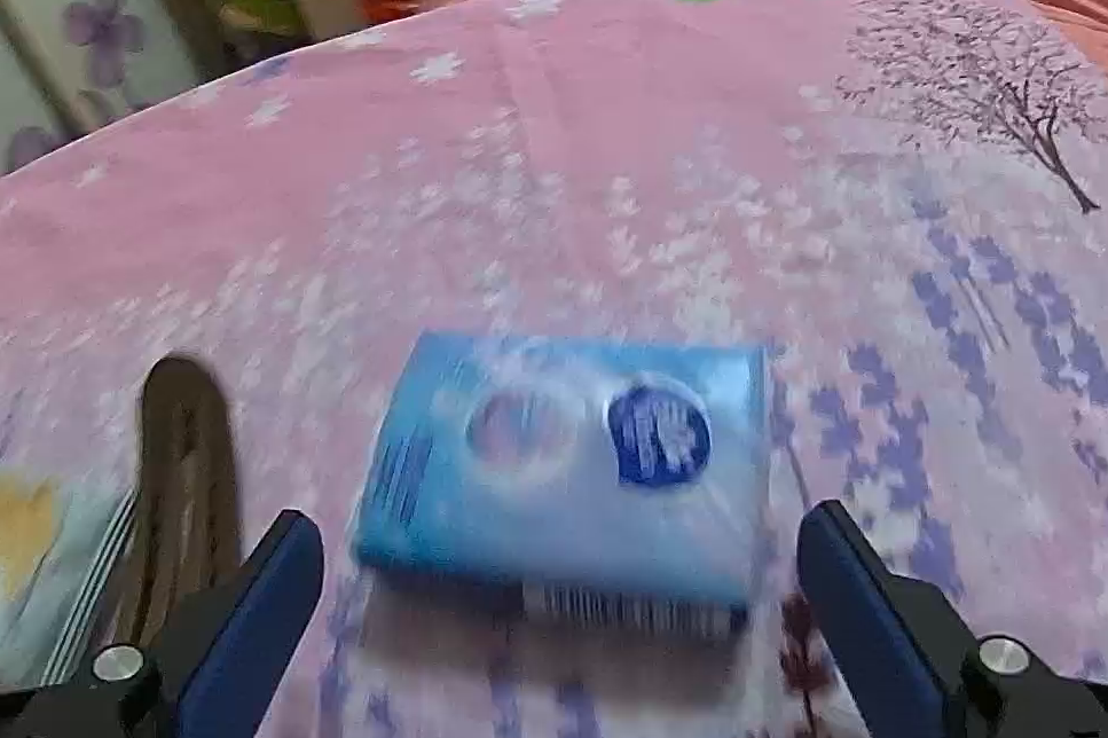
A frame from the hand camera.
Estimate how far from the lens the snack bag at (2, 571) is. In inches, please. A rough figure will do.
I'd say 5 in.

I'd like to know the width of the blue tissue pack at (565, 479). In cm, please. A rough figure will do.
Something like 7 cm.

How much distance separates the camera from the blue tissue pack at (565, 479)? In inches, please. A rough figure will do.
Estimated at 5 in.

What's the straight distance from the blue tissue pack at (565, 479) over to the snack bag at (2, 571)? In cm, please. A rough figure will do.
About 13 cm, straight-line.

